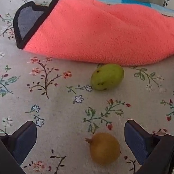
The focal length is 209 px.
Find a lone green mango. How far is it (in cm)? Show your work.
Position in the image: (107, 77)
Endpoints: (90, 77), (123, 77)
Apparent size = 123 − 90 = 33 px
Physical size ≈ 3.6 cm
Distance from the camera = focal length × physical size ÷ apparent size = 209 × 3.6 ÷ 33 = 22.8 cm
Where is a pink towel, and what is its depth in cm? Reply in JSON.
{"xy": [108, 32], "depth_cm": 25.2}
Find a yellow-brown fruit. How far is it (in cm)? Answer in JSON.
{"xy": [104, 148], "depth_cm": 16.8}
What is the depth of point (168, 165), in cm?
7.3
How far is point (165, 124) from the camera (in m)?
0.206
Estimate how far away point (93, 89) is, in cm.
23.0
